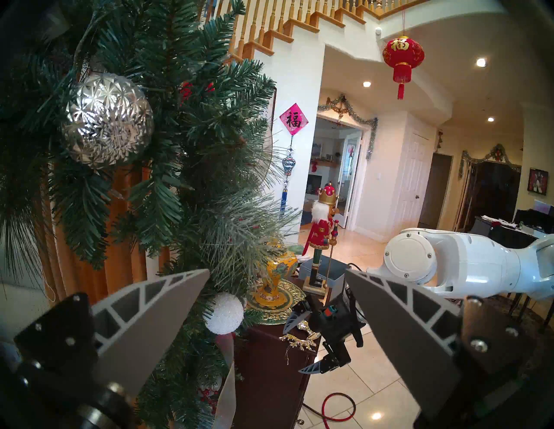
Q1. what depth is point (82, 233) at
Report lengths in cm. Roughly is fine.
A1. 20

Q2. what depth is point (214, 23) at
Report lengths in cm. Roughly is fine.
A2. 20

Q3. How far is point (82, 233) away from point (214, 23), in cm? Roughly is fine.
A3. 28

